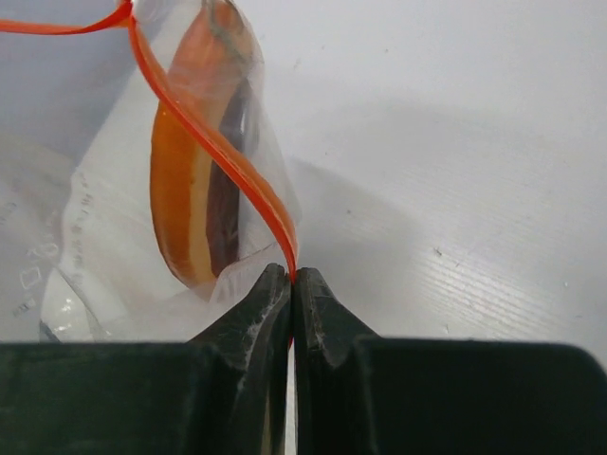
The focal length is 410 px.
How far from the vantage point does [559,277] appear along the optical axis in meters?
0.31

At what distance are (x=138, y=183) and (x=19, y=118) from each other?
227 mm

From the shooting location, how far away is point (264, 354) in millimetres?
79

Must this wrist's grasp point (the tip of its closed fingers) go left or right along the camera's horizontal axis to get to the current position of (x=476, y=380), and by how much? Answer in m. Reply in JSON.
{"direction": "right", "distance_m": 0.018}

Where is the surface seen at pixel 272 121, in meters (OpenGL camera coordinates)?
(-0.035, 0.120, -0.463)

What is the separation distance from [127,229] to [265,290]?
1.476ft

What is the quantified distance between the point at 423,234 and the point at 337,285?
89 millimetres

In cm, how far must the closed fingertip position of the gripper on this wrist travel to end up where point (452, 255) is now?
23.1

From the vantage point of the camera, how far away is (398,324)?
34.3cm

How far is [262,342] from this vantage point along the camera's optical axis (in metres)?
0.08

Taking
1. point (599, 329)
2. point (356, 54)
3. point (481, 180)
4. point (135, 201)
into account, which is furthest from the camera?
point (135, 201)

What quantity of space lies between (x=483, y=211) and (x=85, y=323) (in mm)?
471

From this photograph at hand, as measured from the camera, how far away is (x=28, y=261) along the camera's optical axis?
589mm

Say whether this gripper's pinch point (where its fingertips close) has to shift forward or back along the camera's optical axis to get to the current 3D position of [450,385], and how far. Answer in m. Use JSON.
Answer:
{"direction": "back", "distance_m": 0.117}

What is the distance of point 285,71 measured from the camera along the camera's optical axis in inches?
18.75

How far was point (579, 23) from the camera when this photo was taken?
353 mm

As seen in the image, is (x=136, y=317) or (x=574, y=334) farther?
(x=136, y=317)

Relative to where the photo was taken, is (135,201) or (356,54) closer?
(356,54)

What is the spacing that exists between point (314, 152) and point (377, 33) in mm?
147

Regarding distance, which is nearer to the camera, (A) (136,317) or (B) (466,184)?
(B) (466,184)

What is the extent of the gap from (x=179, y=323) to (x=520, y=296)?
1.077 ft

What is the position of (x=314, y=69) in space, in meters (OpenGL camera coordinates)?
(0.012, 0.178, -0.459)

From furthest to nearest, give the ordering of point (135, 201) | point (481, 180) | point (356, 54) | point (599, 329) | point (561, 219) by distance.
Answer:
point (135, 201), point (356, 54), point (481, 180), point (561, 219), point (599, 329)

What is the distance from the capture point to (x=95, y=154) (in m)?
0.58

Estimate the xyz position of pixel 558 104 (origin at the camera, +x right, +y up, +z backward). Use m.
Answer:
(0.213, 0.103, -0.341)

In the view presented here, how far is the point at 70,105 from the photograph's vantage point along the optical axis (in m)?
0.59

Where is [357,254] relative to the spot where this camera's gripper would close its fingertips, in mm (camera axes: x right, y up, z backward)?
(53, -7, -227)
